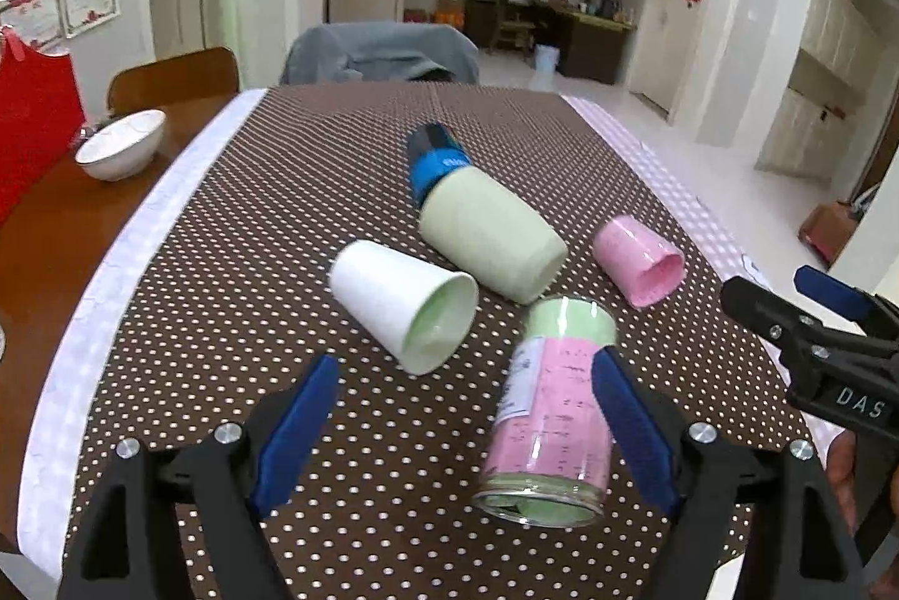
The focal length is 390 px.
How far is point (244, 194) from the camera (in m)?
0.39
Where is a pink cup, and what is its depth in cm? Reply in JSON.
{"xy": [638, 267], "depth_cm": 29.6}
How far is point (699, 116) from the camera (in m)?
2.65
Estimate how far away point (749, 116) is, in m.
2.61
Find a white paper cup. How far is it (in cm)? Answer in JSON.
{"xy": [407, 313], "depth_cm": 21.7}
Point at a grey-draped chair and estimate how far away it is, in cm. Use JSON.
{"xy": [382, 53], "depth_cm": 87.5}
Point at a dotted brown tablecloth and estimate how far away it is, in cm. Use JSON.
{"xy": [285, 222], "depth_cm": 35.8}
